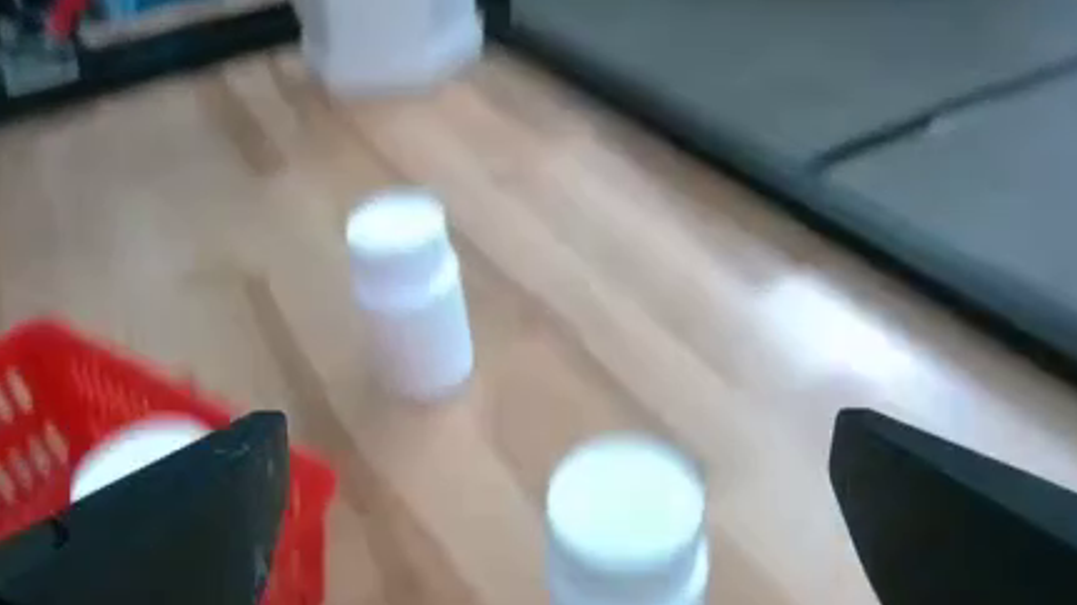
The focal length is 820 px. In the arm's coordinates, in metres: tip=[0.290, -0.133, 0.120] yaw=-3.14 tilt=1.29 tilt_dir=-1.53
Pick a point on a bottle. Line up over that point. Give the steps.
Bottle: pixel (628, 548)
Spot straight below the gripper: below the picture
Offset right in the picture ≈ 0.007 m
Offset up in the picture ≈ 0.034 m
Picture right, in the arm's axes = (cos(yaw), sin(yaw)) = (cos(-3.14), sin(-3.14)) = (-1.000, -0.002)
Picture up, in the arm's axes = (-sin(yaw), cos(yaw)) = (0.002, -1.000)
Move = offset right × picture right + offset up × picture up = 0.007 × (-1.000, -0.002) + 0.034 × (0.002, -1.000) = (-0.007, -0.034) m
Target = tip + move = (0.290, -0.133) + (-0.007, -0.034) = (0.283, -0.167) m
Distance to move = √((-0.007)² + (-0.034)²) = 0.035 m
Lined up before moving (within 0.02 m)? 0.035 ≥ 0.02, so no
